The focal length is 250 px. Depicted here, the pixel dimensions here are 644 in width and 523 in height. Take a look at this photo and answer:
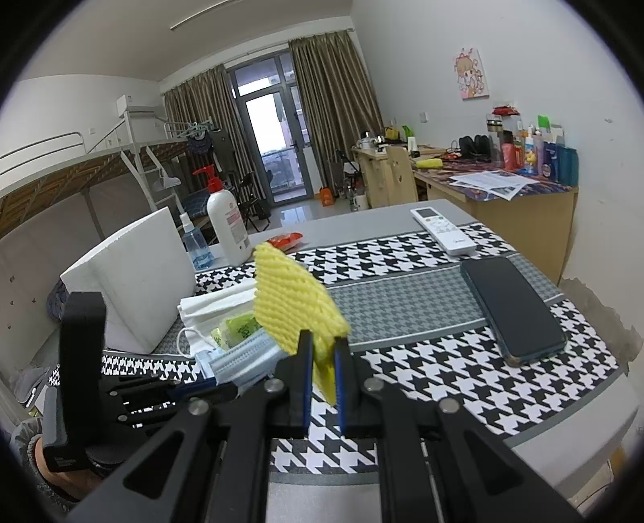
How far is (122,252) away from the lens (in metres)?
0.23

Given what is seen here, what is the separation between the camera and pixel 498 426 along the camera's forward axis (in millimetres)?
111

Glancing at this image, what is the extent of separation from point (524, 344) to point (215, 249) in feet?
1.94

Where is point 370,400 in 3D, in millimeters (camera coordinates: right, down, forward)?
(16, 42, 72)

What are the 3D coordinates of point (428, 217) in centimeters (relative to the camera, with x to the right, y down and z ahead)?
(18.1, -9.7, 38.8)

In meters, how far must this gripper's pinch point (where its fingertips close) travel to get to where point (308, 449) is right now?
0.09

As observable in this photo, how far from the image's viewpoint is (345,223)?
48.3 centimetres

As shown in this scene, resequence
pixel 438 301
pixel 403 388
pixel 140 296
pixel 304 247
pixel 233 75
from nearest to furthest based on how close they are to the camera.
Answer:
pixel 403 388 < pixel 438 301 < pixel 140 296 < pixel 304 247 < pixel 233 75

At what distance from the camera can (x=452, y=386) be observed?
0.503 ft

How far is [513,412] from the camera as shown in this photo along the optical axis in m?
0.11

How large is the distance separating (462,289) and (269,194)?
3777mm

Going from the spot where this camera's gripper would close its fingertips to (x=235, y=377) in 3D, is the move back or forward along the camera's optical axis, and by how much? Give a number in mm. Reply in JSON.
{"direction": "forward", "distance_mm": 49}

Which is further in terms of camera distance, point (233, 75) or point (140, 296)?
point (233, 75)

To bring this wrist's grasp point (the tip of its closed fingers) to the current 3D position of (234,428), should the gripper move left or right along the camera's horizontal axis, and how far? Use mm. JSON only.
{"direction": "left", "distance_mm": 26}

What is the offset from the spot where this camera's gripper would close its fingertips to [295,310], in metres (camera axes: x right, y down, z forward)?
(-0.016, -0.016, 0.004)

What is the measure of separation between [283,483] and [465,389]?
0.15 meters

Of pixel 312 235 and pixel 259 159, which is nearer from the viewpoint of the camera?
pixel 312 235

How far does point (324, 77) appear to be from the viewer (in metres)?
2.66

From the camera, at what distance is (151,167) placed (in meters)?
2.33

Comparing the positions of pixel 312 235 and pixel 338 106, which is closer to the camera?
pixel 312 235

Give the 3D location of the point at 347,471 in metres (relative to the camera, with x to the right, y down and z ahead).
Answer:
(0.016, 0.126, 0.120)

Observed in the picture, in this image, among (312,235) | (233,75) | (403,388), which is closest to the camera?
(403,388)

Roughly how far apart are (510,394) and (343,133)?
11.832 feet

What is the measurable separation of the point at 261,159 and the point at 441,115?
2816 millimetres

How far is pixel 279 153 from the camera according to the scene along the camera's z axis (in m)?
3.41

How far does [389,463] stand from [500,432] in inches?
5.28

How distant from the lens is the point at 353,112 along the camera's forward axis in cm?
292.7
